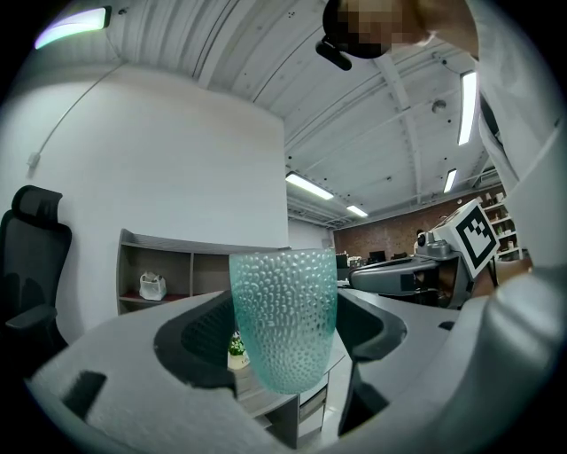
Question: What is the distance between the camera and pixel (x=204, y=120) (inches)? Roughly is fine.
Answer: 30

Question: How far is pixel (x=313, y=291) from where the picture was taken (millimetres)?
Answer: 68

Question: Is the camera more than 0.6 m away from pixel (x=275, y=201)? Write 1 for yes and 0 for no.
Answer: 1

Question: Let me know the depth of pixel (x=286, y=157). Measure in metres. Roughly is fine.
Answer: 2.16

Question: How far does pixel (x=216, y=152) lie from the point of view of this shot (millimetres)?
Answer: 794

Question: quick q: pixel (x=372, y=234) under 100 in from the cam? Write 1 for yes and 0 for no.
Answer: 0

